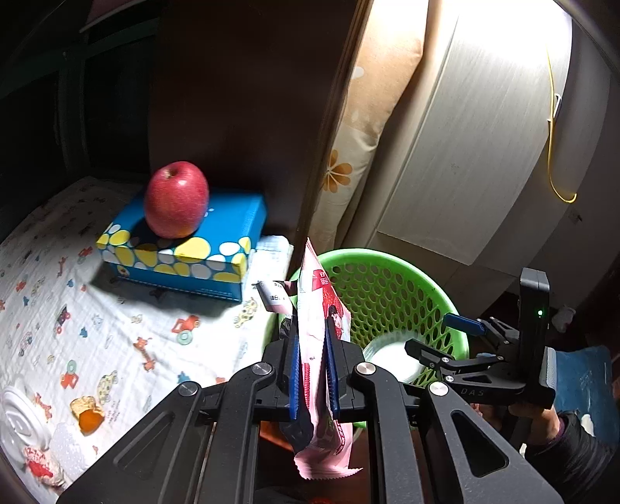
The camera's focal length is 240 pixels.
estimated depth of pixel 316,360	10.1 cm
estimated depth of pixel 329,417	9.1 cm
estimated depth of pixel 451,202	54.6 cm
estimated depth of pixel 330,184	66.7 cm
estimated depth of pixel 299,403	8.9 cm
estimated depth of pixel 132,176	49.5 cm
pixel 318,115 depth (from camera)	27.4 cm
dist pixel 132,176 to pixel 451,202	87.6 cm
